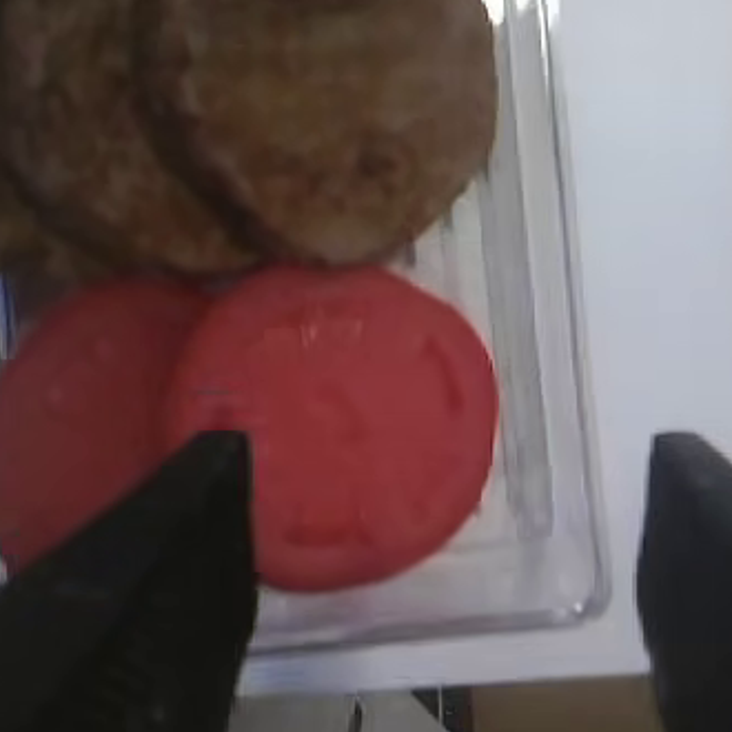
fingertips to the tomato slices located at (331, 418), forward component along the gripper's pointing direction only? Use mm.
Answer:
126 millimeters
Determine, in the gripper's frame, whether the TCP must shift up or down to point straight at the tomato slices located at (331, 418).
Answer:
down
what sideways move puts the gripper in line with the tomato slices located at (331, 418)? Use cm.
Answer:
left: 2.8 centimeters
